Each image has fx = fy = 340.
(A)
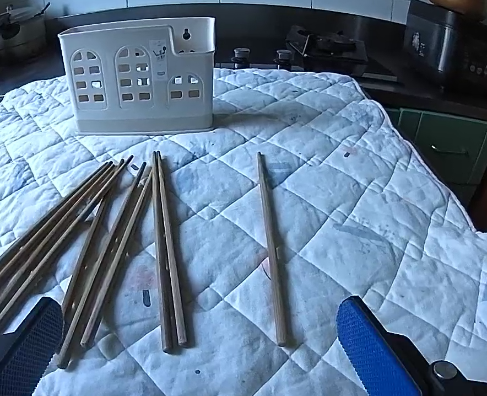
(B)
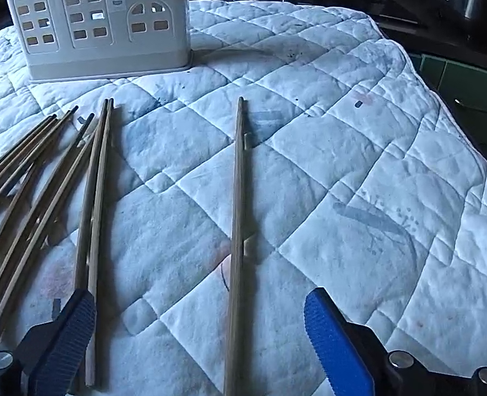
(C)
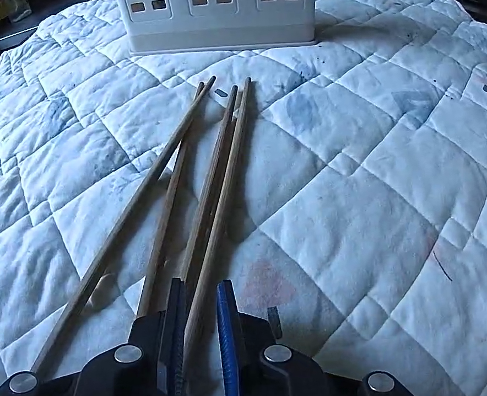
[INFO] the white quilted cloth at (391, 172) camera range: 19.1 cm
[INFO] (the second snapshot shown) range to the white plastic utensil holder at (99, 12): 26.8 cm
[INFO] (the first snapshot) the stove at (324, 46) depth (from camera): 87.0 cm
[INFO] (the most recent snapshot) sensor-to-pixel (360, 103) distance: 23.7 cm
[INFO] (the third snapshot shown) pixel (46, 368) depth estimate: 12.2 cm
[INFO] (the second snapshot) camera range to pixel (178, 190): 21.5 cm
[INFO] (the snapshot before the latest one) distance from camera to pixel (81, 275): 16.3 cm
